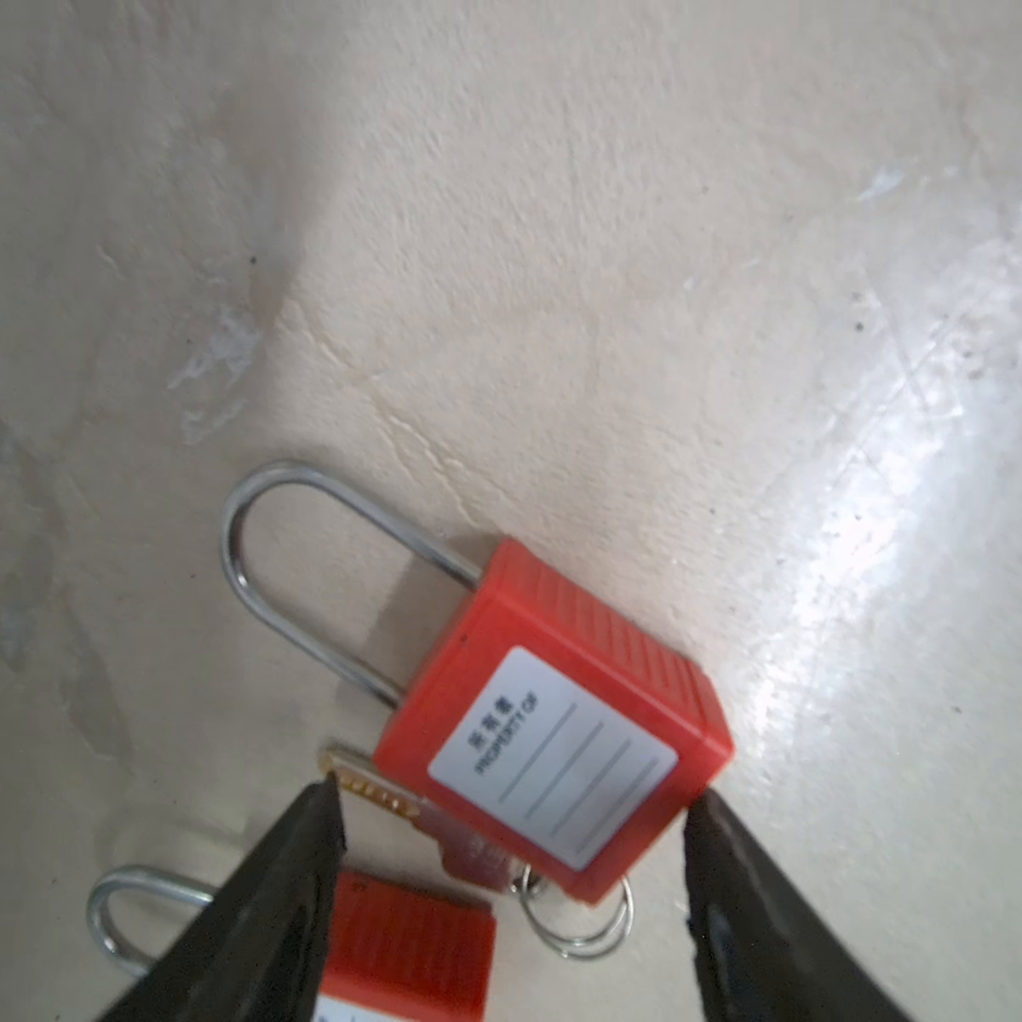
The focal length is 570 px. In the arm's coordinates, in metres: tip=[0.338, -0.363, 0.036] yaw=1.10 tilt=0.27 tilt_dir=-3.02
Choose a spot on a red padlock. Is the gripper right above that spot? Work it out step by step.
Red padlock: pixel (558, 732)
Spot straight below the gripper: (506, 824)
Offset right in the image: about 0.008 m
Offset up in the image: about 0.017 m
Image right, in the arm's axes = (cos(yaw), sin(yaw)) = (cos(1.10), sin(1.10)) = (0.454, 0.891)
Image up, in the arm's axes = (-sin(yaw), cos(yaw)) = (-0.891, 0.454)
Move = offset right * image right + offset up * image up = 0.008 * (0.454, 0.891) + 0.017 * (-0.891, 0.454) = (-0.012, 0.015) m
Goal = tip + move = (0.338, -0.363) + (-0.012, 0.015) = (0.326, -0.348) m
Length of the move = sqrt((-0.012)^2 + 0.015^2) = 0.019 m
Lined up (within 0.02 m)? 0.019 < 0.02, so yes
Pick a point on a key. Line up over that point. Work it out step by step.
Key: pixel (479, 864)
Spot straight below the gripper: (506, 824)
Offset right in the image: about -0.009 m
Offset up in the image: about -0.028 m
Image right, in the arm's axes = (cos(yaw), sin(yaw)) = (cos(1.10), sin(1.10)) = (0.454, 0.891)
Image up, in the arm's axes = (-sin(yaw), cos(yaw)) = (-0.891, 0.454)
Move = offset right * image right + offset up * image up = -0.009 * (0.454, 0.891) + (-0.028) * (-0.891, 0.454) = (0.021, -0.021) m
Goal = tip + move = (0.338, -0.363) + (0.021, -0.021) = (0.359, -0.384) m
Length of the move = sqrt(0.021^2 + (-0.021)^2) = 0.030 m
Lined up already (within 0.02 m)? 0.030 >= 0.02, so no
